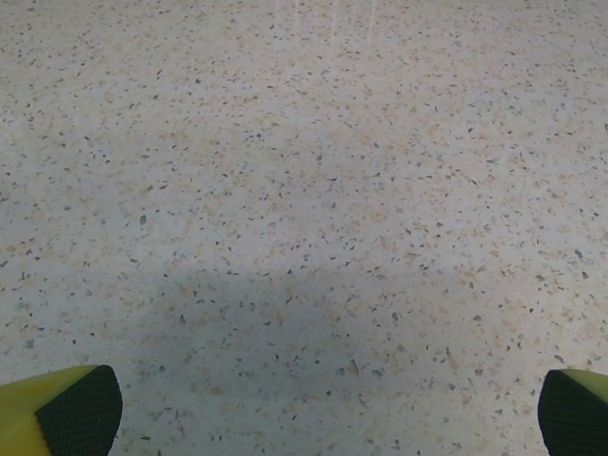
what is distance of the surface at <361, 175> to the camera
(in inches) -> 9.2 inches
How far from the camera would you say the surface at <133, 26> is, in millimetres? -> 309 millimetres
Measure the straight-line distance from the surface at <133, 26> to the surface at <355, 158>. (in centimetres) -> 19.2 centimetres
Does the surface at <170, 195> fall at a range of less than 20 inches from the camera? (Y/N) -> Y
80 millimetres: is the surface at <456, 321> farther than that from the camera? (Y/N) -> Y
